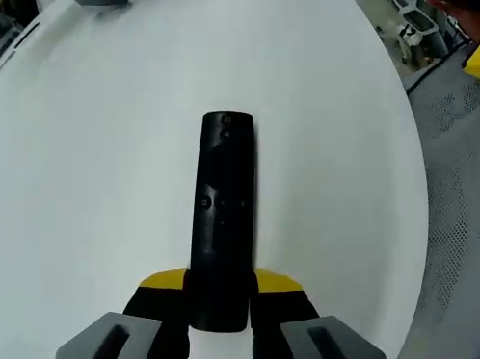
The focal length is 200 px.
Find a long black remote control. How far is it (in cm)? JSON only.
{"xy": [219, 279], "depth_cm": 10.2}
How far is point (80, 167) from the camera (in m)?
0.155
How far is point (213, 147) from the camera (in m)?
0.128
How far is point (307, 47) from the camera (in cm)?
19.0
